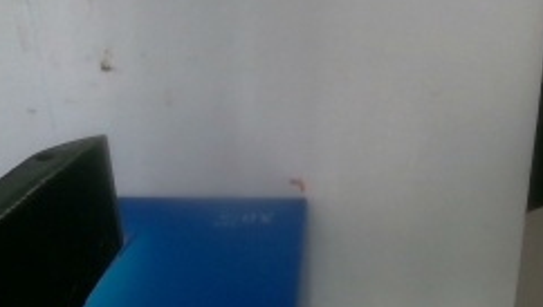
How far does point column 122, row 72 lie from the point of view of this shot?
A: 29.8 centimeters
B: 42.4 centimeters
A: 29.8 centimeters
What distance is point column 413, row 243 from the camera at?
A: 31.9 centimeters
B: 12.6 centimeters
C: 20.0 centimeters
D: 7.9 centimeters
A: 31.9 centimeters
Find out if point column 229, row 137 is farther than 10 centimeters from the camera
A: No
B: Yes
B: Yes
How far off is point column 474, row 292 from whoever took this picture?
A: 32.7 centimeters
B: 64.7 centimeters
A: 32.7 centimeters
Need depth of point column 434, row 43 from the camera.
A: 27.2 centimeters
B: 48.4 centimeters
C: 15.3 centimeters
A: 27.2 centimeters
